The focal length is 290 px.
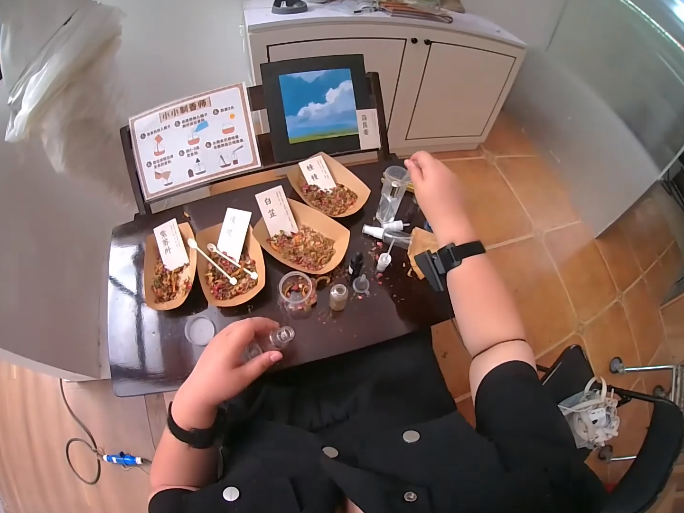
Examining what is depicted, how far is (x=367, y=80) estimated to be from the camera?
2.053 ft

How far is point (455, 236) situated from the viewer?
1.329 feet

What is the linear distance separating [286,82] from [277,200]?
0.293 meters

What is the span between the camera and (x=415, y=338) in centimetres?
52.4

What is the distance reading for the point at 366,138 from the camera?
2.232 feet

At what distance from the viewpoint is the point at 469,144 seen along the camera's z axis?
1.633 m

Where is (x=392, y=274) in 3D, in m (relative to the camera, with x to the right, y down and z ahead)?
(0.096, 0.033, 0.550)

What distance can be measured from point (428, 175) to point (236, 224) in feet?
1.183

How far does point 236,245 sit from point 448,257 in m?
0.379

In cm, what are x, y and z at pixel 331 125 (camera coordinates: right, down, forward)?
(-2.3, -31.3, 64.9)

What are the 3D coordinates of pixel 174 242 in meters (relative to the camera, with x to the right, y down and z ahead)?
(-0.339, -0.029, 0.523)

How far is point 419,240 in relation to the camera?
57.7 centimetres

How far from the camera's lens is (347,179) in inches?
24.47

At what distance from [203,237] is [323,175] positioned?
0.287 m

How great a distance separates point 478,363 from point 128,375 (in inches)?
23.92

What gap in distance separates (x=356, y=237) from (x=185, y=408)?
440mm

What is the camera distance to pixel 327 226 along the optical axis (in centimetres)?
57.1

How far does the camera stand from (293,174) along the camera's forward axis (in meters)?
0.620
